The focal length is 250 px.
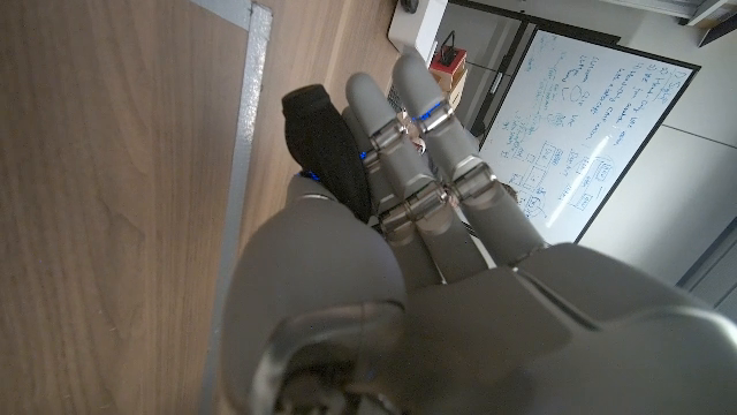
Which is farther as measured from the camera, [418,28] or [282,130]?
[418,28]

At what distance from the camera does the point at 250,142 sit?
24.2 cm

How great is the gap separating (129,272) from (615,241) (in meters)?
2.294

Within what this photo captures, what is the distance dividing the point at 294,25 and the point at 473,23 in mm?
1940

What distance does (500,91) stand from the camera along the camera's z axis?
5.372 ft

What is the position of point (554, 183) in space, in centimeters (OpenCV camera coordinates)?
(116.5, -21.0, 160.9)

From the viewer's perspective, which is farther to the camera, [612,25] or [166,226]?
[612,25]

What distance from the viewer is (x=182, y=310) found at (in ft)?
0.842

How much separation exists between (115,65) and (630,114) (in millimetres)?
2057

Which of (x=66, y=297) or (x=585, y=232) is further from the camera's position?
(x=585, y=232)

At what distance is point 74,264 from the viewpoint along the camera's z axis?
165 millimetres

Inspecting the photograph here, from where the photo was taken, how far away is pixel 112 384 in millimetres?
225

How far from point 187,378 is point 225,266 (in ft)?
0.469

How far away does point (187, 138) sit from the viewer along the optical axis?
191 millimetres

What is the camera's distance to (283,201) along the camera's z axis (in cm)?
31.9

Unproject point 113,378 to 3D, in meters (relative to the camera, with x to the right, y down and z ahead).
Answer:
(-0.224, 0.127, 0.224)

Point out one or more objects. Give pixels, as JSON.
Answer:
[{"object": "air blower", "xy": [329, 150]}]

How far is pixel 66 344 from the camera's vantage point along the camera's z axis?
18.0 cm
